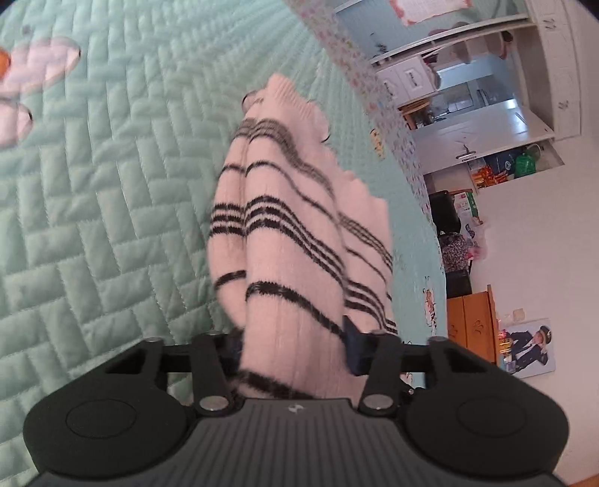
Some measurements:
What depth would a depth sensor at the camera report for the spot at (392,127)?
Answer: 920 mm
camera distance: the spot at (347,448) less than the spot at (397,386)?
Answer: Yes
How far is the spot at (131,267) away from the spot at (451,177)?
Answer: 2747 mm
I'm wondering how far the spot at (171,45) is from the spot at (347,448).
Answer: 264 mm
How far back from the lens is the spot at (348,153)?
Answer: 418 mm
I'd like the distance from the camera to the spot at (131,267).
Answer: 118 mm
